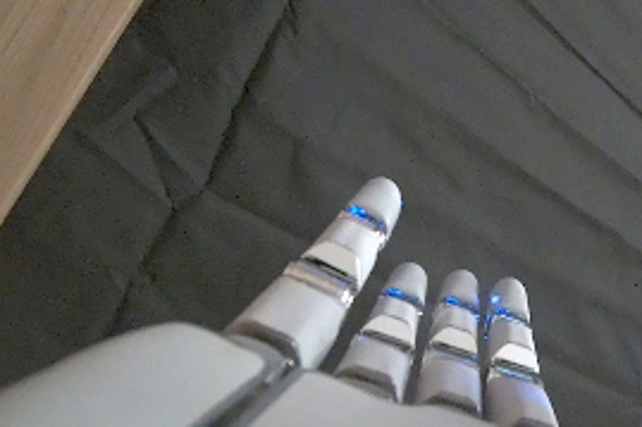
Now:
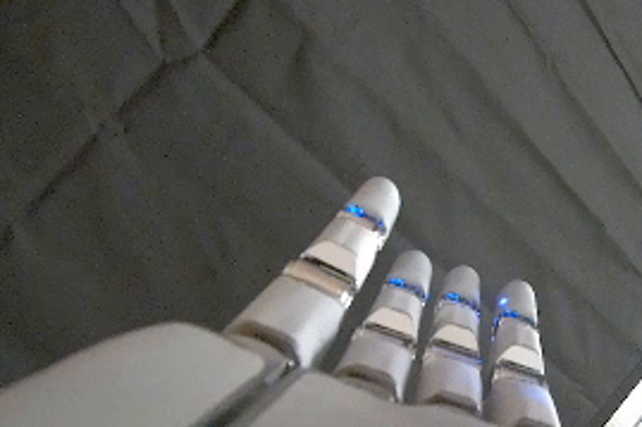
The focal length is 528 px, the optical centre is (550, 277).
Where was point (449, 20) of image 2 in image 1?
[426, 85]
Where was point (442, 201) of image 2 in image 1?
[456, 251]
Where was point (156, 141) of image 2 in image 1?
[182, 282]
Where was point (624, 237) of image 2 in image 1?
out of view
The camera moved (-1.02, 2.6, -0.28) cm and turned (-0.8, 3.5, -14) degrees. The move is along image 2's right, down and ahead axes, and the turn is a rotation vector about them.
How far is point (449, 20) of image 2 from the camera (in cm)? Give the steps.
Same point in image 1: (426, 85)
Lens distortion: small, but non-square pixels can throw off triangulation
Estimated depth ~ 63.3 cm
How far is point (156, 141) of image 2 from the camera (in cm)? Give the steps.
Same point in image 1: (182, 282)
Lens distortion: small, but non-square pixels can throw off triangulation
Estimated depth ~ 52.6 cm
